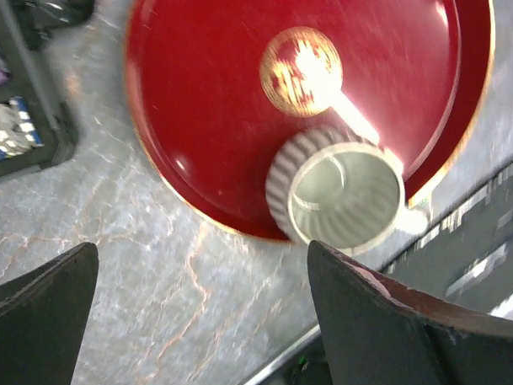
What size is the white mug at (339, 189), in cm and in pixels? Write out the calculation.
Physical span ≈ 9.9 cm
Edge pixels: (271, 212), (401, 169)
Span in pixels = sqrt((401 - 271)^2 + (212 - 169)^2) = 137 px
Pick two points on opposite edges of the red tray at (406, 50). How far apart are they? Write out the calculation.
Physical span ≈ 28.9 cm
Edge pixels: (134, 120), (471, 120)
Span in pixels = 471 - 134 = 337 px
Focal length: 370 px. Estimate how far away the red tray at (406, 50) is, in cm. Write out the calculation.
Depth = focal length * physical span / span in pixels = 370 * 28.9 / 337 = 31.7 cm
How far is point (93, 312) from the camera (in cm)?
37.7
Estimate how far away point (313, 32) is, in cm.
31.0
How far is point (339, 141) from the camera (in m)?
0.26
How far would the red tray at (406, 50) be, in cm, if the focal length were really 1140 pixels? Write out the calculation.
Depth = focal length * physical span / span in pixels = 1140 * 28.9 / 337 = 97.8 cm
